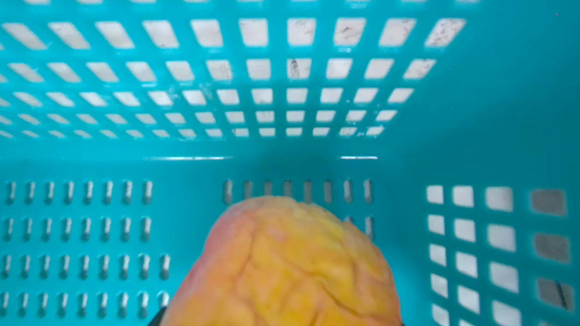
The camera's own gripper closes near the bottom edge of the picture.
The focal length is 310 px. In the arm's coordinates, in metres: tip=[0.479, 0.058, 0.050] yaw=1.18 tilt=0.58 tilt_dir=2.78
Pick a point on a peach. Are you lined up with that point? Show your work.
Peach: pixel (277, 305)
Spot straight below the gripper: (275, 325)
Gap right in the image ≈ 0.001 m
Gap up in the image ≈ 0.017 m
Image right, in the arm's axes = (cos(yaw), sin(yaw)) = (cos(1.18), sin(1.18)) = (0.381, 0.925)
Image up, in the arm's axes = (-sin(yaw), cos(yaw)) = (-0.925, 0.381)
Move = gap right × image right + gap up × image up = 0.001 × (0.381, 0.925) + 0.017 × (-0.925, 0.381) = (-0.015, 0.007) m
New position = tip + move = (0.479, 0.058) + (-0.015, 0.007) = (0.464, 0.065) m
Distance to move = √((-0.015)² + 0.007²) = 0.017 m
Lined up (within 0.02 m)? 0.017 < 0.02, so yes
